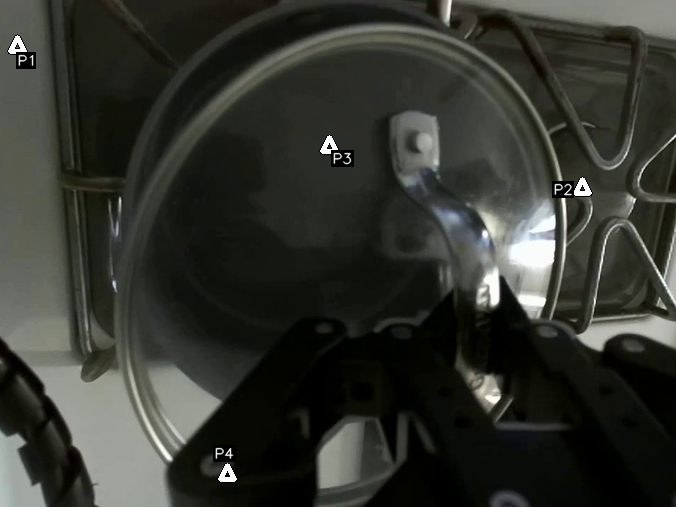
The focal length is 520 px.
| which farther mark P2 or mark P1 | mark P2 |
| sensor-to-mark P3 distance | 164 millimeters |
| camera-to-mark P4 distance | 83 millimeters |
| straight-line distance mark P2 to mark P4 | 346 millimeters |
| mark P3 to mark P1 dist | 191 millimeters |
